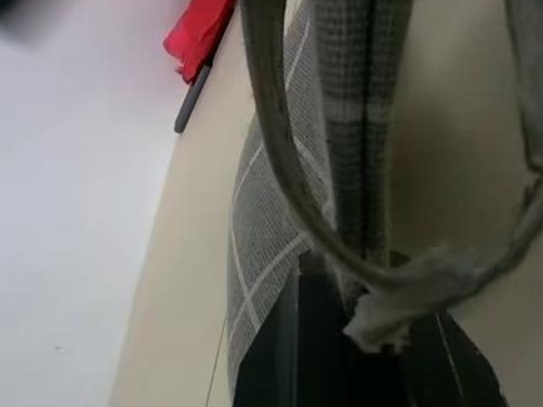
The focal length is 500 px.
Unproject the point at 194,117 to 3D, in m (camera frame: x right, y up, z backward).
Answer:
(-0.090, 0.101, -0.598)

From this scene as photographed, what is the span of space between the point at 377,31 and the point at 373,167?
0.015 metres

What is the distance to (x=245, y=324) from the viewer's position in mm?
116

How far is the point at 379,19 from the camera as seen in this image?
5.4cm

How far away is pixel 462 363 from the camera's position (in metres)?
0.062

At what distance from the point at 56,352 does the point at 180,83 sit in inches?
13.98

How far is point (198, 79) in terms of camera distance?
59.1 centimetres

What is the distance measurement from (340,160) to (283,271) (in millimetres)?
51

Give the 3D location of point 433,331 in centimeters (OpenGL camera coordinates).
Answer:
(2.2, -1.7, -6.4)

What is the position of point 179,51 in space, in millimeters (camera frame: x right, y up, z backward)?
(-103, 171, -578)

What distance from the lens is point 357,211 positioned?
6.4cm

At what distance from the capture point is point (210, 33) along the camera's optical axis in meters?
0.549

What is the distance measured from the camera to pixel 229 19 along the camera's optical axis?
54.8cm

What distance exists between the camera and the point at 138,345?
518mm

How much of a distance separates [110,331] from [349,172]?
589mm

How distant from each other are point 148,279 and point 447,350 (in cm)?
53.5

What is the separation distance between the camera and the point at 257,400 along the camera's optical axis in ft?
0.197
